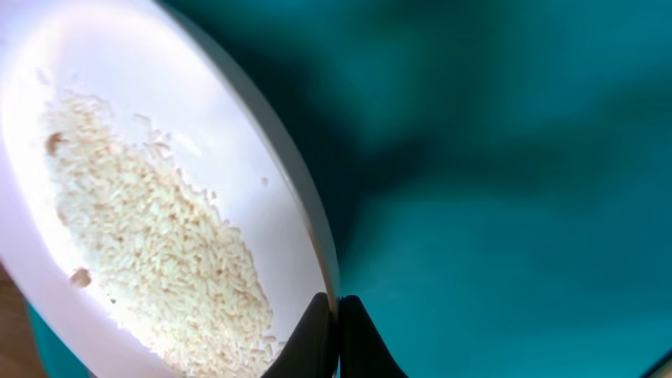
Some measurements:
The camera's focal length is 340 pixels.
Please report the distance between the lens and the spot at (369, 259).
roughly 0.133 m
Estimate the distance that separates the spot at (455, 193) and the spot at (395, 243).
roughly 0.029 m
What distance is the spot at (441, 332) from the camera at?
roughly 0.136 m
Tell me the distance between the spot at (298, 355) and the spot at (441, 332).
roughly 0.093 m
